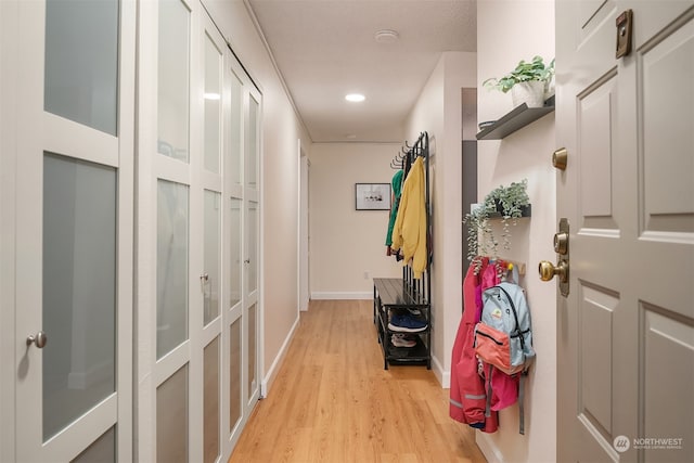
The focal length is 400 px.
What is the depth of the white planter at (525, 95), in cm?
140.8
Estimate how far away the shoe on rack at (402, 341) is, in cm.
359.6
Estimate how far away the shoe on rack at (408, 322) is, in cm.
340.4
